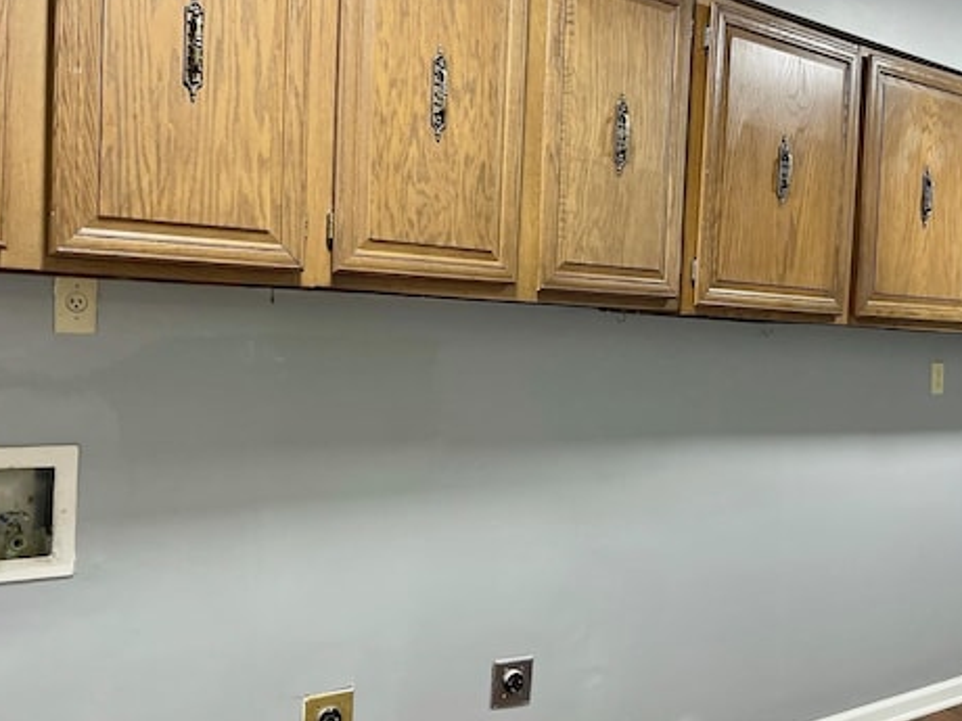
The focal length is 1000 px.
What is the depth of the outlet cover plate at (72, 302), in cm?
171.8
